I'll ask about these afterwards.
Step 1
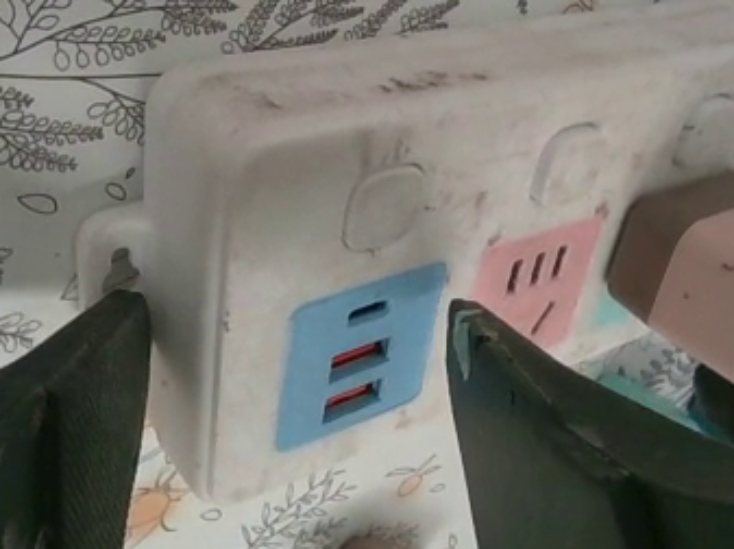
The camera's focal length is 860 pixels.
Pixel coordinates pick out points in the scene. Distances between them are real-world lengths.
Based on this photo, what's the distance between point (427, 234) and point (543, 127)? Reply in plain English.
Straight-line distance, point (427, 234) to point (543, 127): 28 millimeters.

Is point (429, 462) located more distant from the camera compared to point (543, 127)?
yes

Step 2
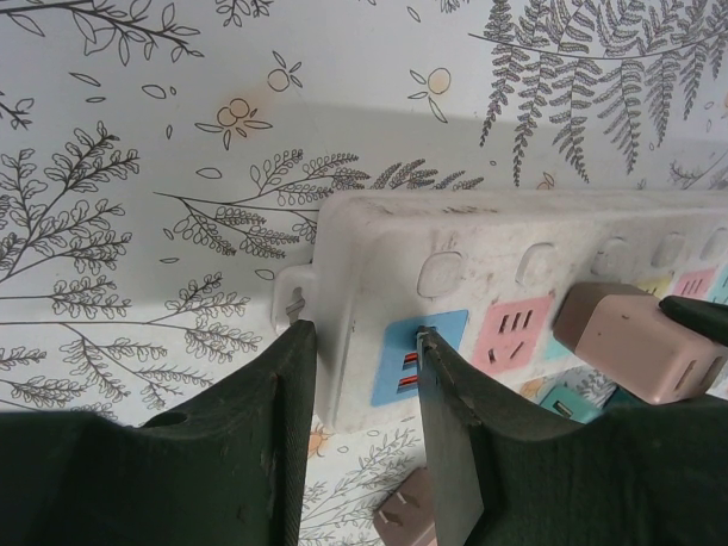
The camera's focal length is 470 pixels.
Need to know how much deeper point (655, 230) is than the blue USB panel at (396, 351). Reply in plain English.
The extra depth of point (655, 230) over the blue USB panel at (396, 351) is 42 millimeters.

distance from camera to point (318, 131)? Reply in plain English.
From the lens, point (318, 131) is about 135 millimeters away.

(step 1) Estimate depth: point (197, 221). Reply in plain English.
In camera coordinates, point (197, 221) has a depth of 122 millimeters.

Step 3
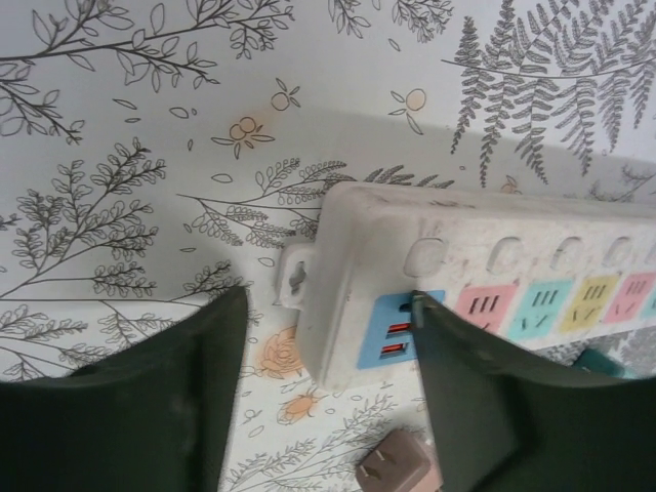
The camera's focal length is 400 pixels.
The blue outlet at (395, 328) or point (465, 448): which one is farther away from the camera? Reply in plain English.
Between point (465, 448) and the blue outlet at (395, 328), the one that lies farther from the camera is the blue outlet at (395, 328).

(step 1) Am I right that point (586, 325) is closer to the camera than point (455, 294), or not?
no

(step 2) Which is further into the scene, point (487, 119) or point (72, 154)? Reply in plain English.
Out of point (487, 119) and point (72, 154), the one further from the camera is point (487, 119).

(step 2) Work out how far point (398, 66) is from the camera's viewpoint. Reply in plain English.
Seen from the camera, point (398, 66) lies at a depth of 137 millimeters.

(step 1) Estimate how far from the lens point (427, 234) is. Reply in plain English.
Seen from the camera, point (427, 234) lies at a depth of 147 millimeters.

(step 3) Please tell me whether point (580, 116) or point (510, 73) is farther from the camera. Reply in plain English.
Of point (580, 116) and point (510, 73), the one farther from the camera is point (580, 116).

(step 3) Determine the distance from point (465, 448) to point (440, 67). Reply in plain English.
The distance of point (465, 448) from point (440, 67) is about 125 millimeters.

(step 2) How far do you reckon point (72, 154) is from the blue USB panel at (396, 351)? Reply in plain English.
Straight-line distance, point (72, 154) to the blue USB panel at (396, 351): 103 millimeters.

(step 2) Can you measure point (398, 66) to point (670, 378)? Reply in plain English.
The direct distance between point (398, 66) and point (670, 378) works out to 132 millimeters.

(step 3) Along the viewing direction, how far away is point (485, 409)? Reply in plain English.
Point (485, 409) appears at a camera distance of 76 millimeters.

